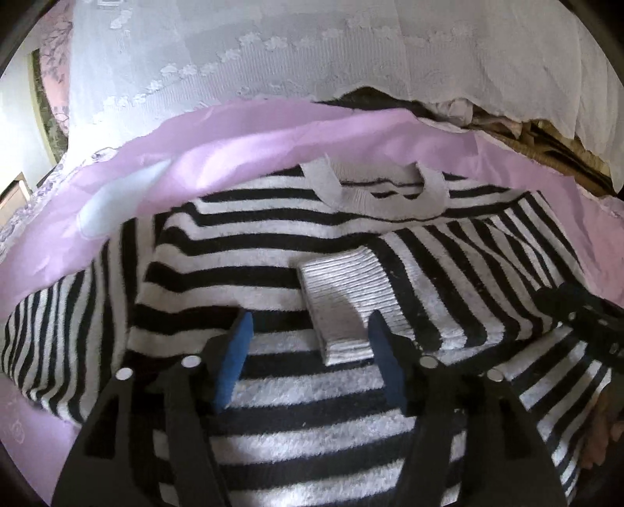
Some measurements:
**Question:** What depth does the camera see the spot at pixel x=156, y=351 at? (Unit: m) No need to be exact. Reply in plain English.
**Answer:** The estimated depth of the spot at pixel x=156, y=351 from the camera is 0.10m.

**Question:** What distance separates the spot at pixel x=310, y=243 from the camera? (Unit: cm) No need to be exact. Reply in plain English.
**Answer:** In this image, the depth of the spot at pixel x=310, y=243 is roughly 16cm.

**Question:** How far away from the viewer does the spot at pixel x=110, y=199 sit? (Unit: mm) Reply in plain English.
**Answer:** Looking through the camera, the spot at pixel x=110, y=199 is about 210mm away.

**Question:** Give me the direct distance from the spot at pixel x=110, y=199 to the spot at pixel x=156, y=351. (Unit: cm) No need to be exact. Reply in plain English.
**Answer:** The 3D distance between the spot at pixel x=110, y=199 and the spot at pixel x=156, y=351 comes to 23cm.

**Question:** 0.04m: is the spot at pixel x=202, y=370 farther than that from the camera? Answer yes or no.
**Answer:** Yes

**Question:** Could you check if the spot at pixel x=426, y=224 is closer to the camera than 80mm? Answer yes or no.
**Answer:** No

